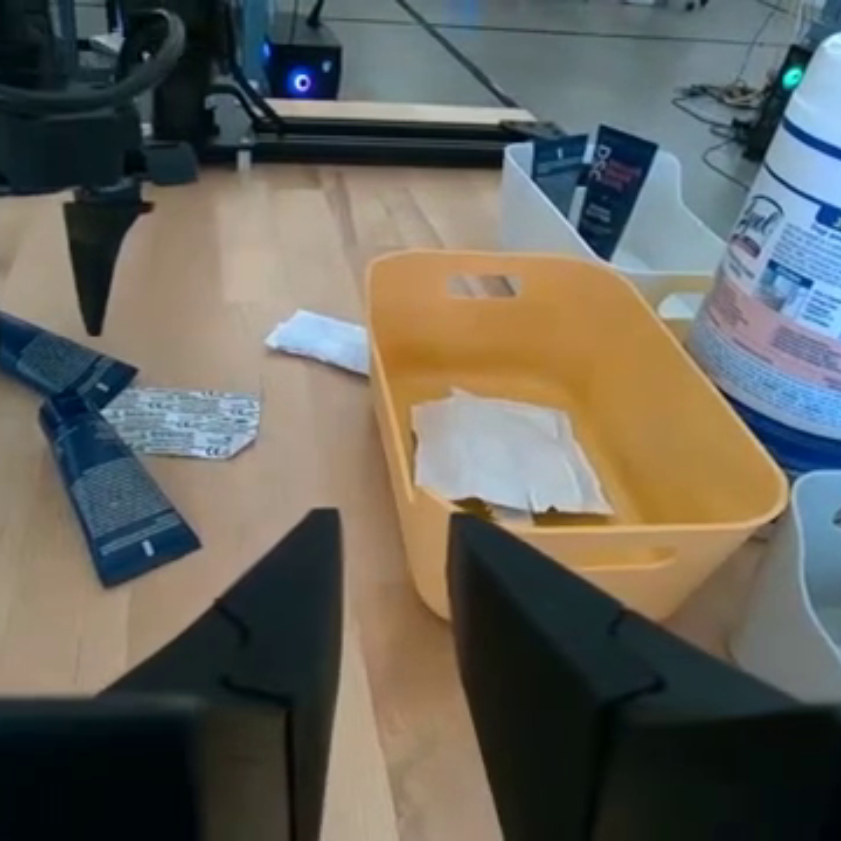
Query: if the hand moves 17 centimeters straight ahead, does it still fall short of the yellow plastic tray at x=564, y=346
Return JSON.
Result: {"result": true}
